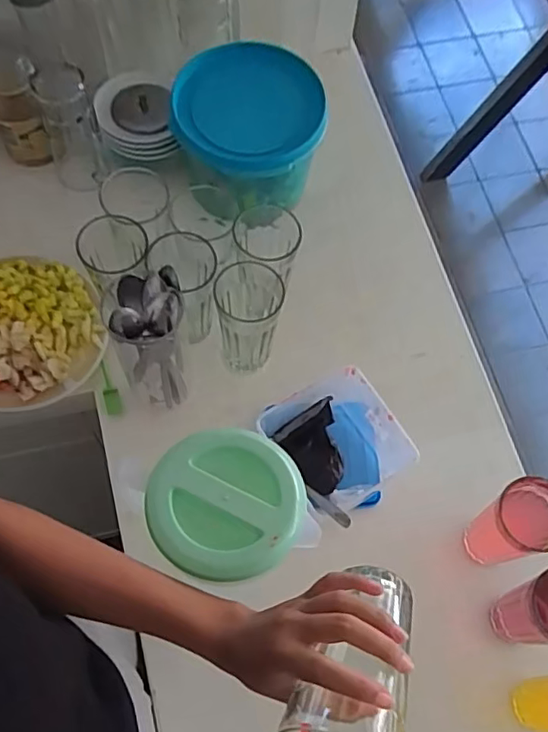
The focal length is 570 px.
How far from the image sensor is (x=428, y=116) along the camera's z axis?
2379mm

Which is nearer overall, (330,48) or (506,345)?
(330,48)

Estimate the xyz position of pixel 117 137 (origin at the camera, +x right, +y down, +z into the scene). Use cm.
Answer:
(-21.4, -28.5, 87.4)

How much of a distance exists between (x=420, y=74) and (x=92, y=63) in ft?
6.168

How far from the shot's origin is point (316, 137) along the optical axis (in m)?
0.801

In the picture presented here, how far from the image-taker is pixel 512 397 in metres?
1.794

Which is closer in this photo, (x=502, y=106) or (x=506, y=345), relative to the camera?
(x=506, y=345)

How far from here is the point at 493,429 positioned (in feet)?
2.399

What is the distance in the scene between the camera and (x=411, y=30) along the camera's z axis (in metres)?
2.607

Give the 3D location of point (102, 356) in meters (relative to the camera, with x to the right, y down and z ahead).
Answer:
(-0.218, 0.000, 0.741)

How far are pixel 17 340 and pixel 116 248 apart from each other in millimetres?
163

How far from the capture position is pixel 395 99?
2.454 metres

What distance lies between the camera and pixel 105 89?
0.931 meters

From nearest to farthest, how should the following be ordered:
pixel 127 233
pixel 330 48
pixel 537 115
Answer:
1. pixel 127 233
2. pixel 330 48
3. pixel 537 115

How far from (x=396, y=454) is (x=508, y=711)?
31.4 centimetres

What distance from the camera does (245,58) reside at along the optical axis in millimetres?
846

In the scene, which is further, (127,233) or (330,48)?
(330,48)

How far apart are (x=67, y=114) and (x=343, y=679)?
751 mm

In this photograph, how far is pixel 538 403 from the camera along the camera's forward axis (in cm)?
176.9

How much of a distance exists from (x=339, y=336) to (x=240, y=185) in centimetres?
22.7

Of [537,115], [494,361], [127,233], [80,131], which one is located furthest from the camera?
[537,115]

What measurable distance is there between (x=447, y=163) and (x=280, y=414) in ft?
5.659

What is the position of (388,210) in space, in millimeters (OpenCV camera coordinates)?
(152, -185, 834)
